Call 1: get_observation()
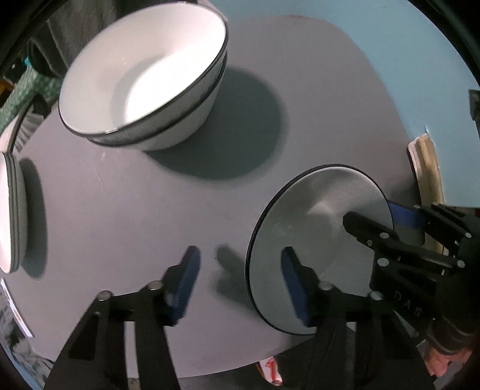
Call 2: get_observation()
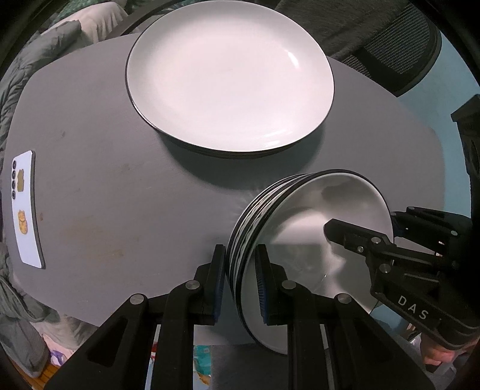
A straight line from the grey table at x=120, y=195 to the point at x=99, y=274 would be 3.5 inches long.
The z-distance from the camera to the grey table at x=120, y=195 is 5.5 inches.
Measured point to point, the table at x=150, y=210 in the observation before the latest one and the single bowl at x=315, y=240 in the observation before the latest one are 5.5 inches apart.
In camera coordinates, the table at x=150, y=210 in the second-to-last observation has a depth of 5.5 inches.
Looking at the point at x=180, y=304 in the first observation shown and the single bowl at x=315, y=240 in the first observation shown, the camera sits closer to the point at x=180, y=304 in the first observation shown.
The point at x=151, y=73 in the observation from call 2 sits 4.6 inches from the camera.
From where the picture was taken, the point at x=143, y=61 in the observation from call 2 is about 4.2 inches away.
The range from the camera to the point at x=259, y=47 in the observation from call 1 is 5.7 inches.
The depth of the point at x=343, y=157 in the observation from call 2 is 6.9 inches.
